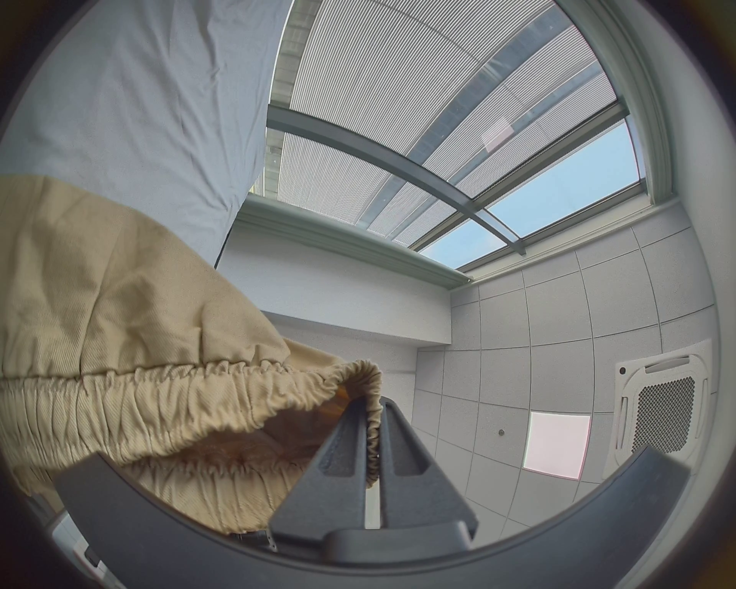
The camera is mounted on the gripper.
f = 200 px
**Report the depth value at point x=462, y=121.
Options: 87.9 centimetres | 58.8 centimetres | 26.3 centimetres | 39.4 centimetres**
87.9 centimetres

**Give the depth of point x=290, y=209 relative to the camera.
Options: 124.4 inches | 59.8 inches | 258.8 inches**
59.8 inches

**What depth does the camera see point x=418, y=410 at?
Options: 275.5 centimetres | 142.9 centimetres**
275.5 centimetres

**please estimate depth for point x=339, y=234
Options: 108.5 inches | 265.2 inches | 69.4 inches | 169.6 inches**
69.4 inches

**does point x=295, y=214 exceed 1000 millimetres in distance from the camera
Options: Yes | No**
Yes

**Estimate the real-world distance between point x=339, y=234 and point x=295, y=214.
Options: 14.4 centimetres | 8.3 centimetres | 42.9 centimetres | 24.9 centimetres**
42.9 centimetres

